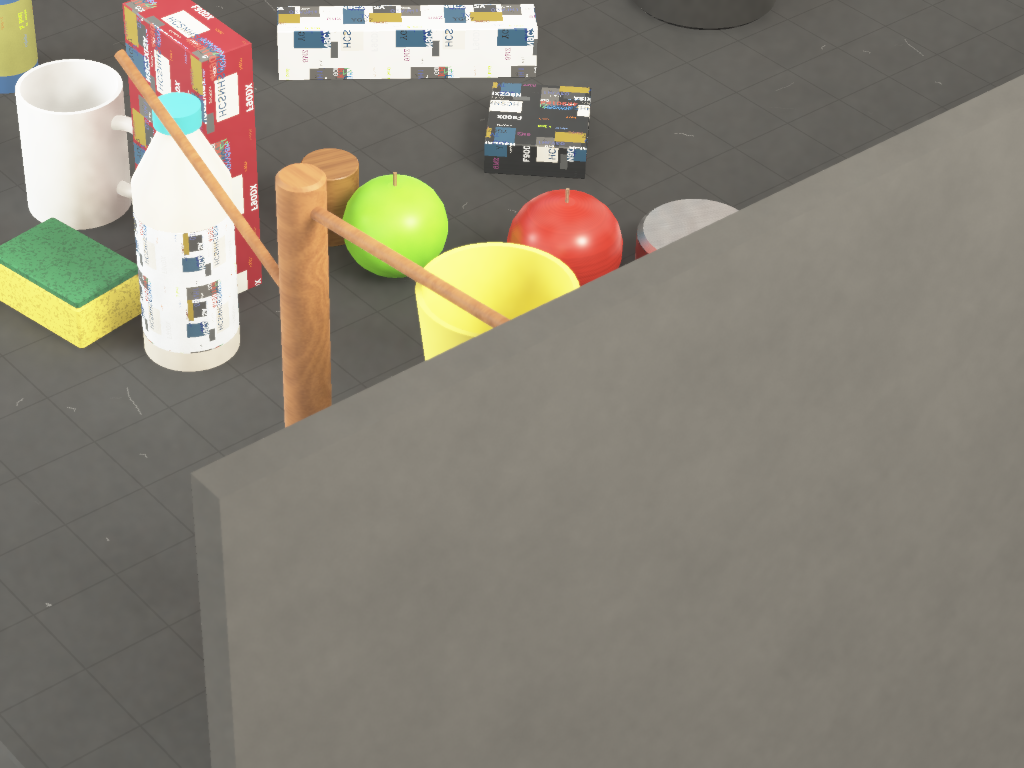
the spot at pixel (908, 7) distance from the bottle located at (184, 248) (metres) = 0.74
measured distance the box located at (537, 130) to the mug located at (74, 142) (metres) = 0.34
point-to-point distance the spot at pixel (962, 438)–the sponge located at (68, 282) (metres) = 0.61
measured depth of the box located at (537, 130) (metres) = 1.78
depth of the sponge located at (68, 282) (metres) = 1.60
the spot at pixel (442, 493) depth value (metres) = 1.05
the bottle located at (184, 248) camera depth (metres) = 1.53
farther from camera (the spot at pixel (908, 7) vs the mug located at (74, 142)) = spot at pixel (908, 7)
